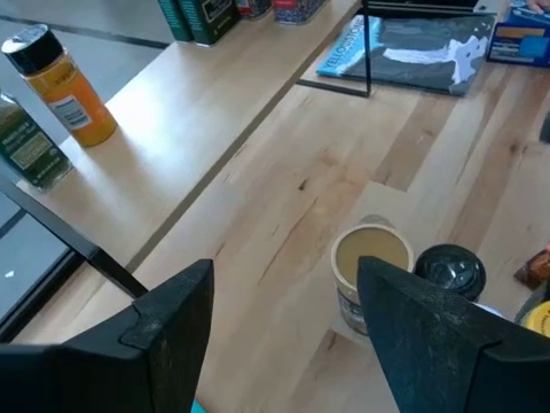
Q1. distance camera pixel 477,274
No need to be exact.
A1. ~26 cm

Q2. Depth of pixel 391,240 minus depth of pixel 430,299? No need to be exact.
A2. ~20 cm

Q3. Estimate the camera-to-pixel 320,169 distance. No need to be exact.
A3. ~48 cm

